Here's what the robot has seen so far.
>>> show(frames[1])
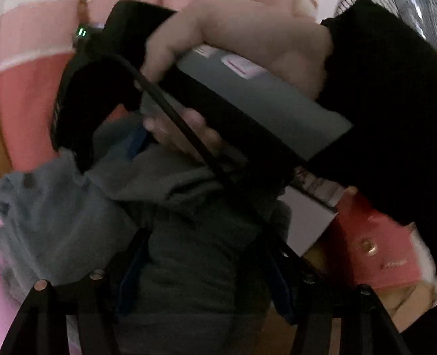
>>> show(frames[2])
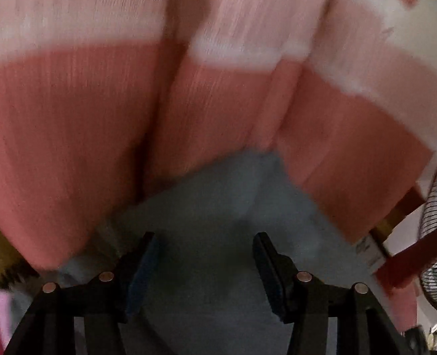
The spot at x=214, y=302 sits 103 millimetres from the camera.
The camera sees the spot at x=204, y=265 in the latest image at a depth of 115 millimetres.
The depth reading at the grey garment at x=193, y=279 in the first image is 90 millimetres.
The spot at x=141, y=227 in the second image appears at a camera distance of 120 millimetres.
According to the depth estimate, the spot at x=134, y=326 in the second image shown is 82 millimetres from the camera.
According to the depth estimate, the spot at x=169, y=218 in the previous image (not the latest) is 109 millimetres from the camera.
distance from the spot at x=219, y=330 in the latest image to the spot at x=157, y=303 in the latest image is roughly 38 millimetres
